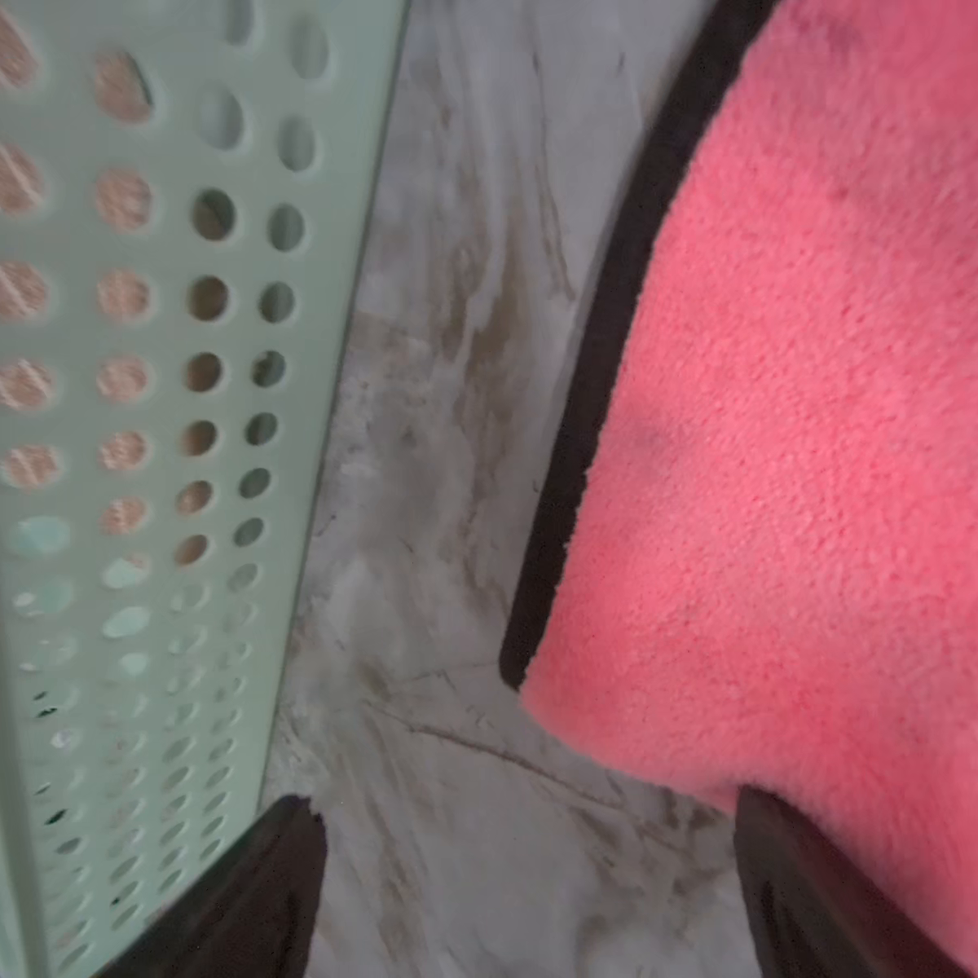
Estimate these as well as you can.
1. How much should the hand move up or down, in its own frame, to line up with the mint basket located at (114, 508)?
Up by 0.039 meters
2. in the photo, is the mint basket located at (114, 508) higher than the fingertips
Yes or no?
Yes
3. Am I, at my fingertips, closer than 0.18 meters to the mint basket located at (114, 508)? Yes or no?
Yes
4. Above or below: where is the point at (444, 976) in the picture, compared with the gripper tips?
Below
